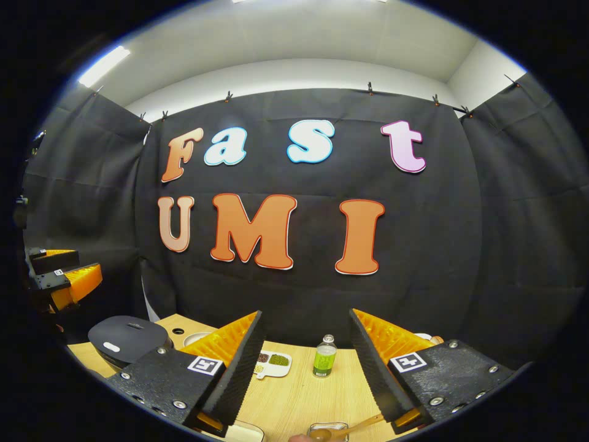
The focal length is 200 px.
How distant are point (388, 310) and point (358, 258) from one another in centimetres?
28.1

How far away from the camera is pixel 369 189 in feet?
2.356

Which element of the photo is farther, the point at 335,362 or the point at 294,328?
the point at 294,328

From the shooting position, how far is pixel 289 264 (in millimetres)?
733

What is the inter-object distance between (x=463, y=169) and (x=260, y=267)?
1067 mm

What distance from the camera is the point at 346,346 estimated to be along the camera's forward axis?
64.3cm

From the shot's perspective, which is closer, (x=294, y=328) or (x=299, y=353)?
(x=299, y=353)

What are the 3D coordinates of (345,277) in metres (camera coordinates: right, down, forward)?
(0.190, 0.237, 0.691)

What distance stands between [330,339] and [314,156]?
74.3cm

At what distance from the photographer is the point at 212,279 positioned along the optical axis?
0.780 meters

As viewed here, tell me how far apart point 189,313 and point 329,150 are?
1103mm

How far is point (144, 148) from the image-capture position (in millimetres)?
864

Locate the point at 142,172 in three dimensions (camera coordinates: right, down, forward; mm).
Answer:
(-889, -325, 855)

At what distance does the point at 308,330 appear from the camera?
0.687 m

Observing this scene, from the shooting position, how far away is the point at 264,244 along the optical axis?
0.755 meters

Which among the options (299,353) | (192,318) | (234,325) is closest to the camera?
(234,325)

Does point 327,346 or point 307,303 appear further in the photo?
point 307,303

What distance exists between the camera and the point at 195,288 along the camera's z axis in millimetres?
792

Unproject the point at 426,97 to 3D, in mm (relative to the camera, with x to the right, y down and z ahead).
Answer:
(845, -928, 808)

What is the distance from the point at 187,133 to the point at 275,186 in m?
0.659

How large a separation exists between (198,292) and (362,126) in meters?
1.150

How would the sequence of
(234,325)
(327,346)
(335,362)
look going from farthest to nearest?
(335,362)
(327,346)
(234,325)

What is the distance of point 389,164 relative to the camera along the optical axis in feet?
2.354
